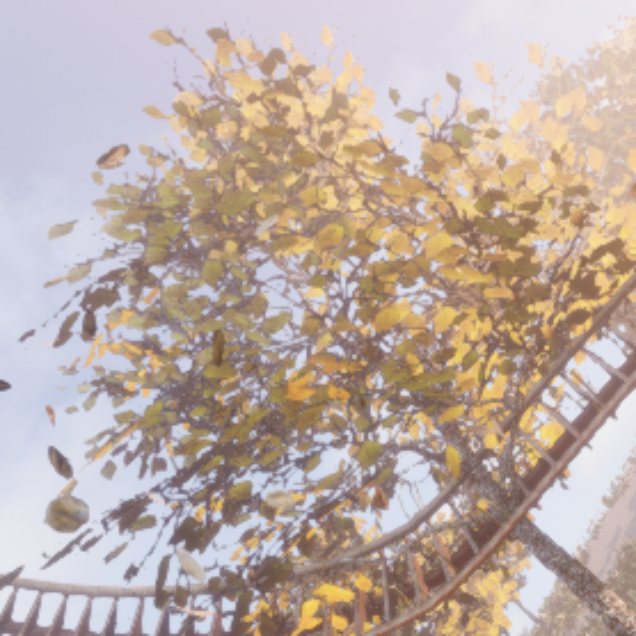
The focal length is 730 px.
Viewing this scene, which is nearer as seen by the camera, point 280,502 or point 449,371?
point 280,502

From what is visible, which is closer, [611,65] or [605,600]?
[605,600]

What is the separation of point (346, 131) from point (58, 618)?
1673 centimetres

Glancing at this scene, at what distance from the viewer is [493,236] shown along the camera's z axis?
15025 millimetres

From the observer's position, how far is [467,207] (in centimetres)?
1486

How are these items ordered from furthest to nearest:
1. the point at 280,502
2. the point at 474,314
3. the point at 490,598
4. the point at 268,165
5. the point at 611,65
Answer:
the point at 611,65, the point at 490,598, the point at 268,165, the point at 474,314, the point at 280,502

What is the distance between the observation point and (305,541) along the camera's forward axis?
681 inches

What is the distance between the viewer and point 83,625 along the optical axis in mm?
24000

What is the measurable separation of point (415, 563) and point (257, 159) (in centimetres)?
1126

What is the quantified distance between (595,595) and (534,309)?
21.0 ft

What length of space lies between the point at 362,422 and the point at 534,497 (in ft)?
14.6

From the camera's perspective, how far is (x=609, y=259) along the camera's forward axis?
17544mm

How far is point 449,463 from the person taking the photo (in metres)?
15.1

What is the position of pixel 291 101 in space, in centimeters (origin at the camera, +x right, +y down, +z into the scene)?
(-66, -621, 2059)

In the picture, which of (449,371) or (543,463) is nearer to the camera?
(449,371)

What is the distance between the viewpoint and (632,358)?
1793cm

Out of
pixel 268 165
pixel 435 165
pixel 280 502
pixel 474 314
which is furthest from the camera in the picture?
pixel 268 165

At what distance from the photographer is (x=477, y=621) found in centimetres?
3271

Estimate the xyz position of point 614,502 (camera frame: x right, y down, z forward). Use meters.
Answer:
(26.74, 16.26, 64.52)

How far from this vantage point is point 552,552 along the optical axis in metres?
17.0

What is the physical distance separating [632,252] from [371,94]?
35.5 ft

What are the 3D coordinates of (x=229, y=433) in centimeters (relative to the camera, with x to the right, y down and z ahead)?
(-143, 196, 1394)

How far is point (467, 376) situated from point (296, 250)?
6.80 m
